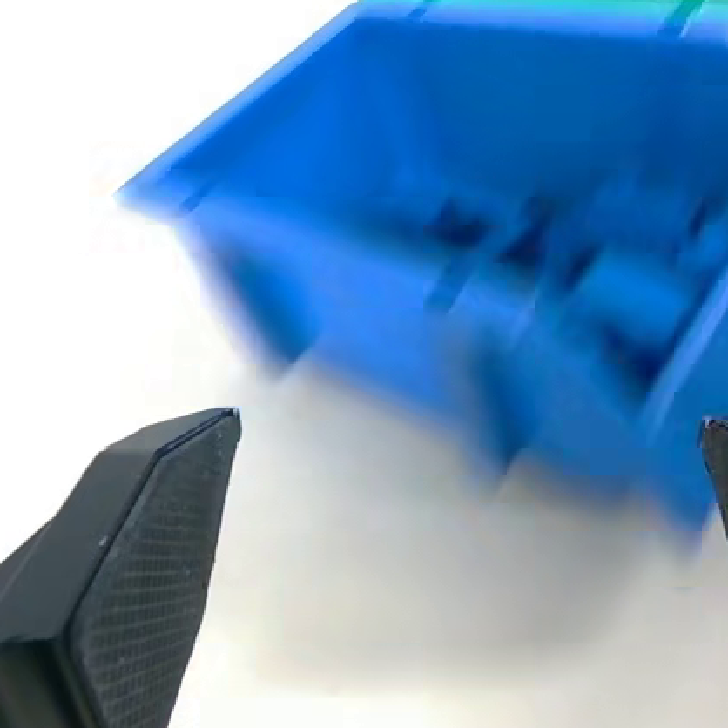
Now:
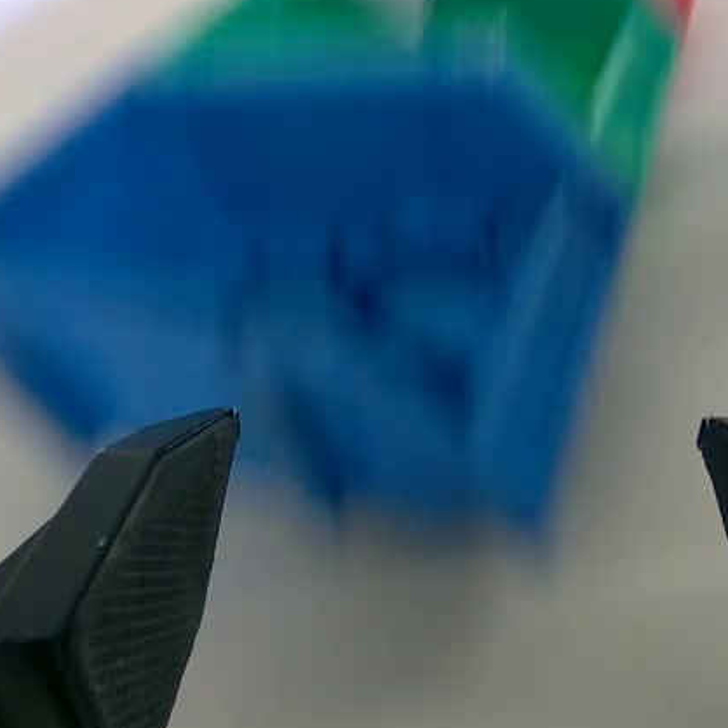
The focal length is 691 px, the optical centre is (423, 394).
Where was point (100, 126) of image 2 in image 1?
[350, 24]
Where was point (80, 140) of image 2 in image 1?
[333, 37]
